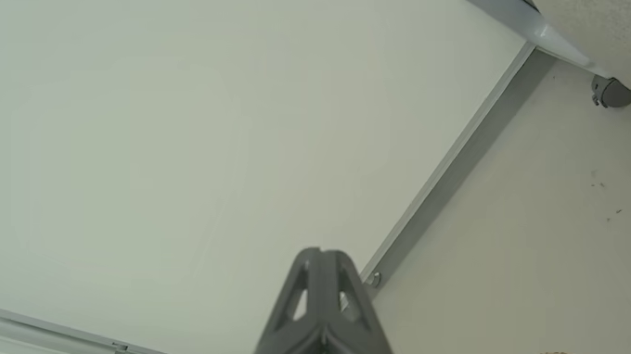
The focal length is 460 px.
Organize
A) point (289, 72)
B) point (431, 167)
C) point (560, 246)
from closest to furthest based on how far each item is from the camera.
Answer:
point (560, 246)
point (289, 72)
point (431, 167)

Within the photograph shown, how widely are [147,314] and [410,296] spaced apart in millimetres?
569

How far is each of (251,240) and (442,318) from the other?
0.39 metres

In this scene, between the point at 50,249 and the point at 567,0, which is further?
the point at 50,249

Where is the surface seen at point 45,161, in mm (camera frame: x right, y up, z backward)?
(-471, 26, -786)

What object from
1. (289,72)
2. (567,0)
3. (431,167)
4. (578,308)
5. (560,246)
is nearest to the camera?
(567,0)

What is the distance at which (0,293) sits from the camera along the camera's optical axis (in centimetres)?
90.6

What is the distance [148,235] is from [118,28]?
1.249 ft

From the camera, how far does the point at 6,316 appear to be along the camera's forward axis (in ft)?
2.97

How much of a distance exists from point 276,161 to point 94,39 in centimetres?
34.6

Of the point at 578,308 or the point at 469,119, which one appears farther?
the point at 469,119

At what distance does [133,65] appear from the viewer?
2.397ft

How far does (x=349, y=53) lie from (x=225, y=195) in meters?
0.34

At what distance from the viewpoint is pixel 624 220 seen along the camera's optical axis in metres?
0.56

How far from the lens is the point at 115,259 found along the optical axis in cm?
89.3

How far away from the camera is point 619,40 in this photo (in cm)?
32.5

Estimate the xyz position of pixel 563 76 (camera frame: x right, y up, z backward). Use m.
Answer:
(0.403, 0.162, -0.763)

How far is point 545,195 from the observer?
2.280ft

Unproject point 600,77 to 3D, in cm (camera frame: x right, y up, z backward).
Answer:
(38.1, 13.2, -62.5)

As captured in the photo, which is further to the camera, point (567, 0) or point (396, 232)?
point (396, 232)

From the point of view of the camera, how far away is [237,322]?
39.23 inches

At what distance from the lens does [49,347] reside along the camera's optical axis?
0.87m

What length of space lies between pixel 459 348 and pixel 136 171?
24.89 inches
